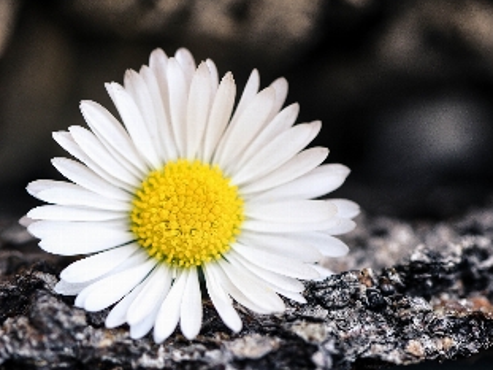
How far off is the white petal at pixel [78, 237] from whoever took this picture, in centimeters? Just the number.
7.7
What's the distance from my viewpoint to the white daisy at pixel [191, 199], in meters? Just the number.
0.077
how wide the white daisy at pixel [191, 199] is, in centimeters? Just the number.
2.3
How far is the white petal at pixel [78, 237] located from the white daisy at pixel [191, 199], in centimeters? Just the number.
0.8
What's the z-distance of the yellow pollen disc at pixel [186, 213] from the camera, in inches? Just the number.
3.0
